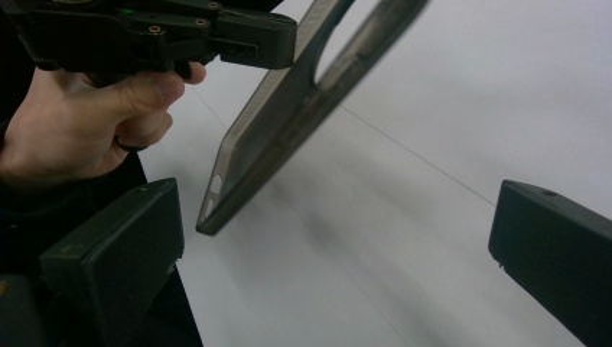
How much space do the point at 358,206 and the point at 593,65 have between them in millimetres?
179

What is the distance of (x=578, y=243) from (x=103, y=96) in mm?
206

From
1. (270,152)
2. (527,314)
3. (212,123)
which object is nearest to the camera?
(270,152)

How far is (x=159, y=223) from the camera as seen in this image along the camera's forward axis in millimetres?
78

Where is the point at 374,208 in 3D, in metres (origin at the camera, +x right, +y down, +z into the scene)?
(0.048, 0.025, 0.217)

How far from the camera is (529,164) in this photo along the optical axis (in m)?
0.189

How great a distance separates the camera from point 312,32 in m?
0.167

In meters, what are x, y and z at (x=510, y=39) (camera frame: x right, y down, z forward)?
(0.161, -0.105, 0.245)

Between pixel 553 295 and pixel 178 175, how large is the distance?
329 millimetres

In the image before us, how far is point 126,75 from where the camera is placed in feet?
0.587

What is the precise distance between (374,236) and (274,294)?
79mm

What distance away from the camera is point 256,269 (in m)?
0.233

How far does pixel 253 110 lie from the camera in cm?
20.8

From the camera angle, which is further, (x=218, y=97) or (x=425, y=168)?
(x=218, y=97)

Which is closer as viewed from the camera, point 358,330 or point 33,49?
point 33,49

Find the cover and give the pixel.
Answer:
(289,123)

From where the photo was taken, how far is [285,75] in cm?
18.4

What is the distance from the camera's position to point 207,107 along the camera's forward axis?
386 millimetres
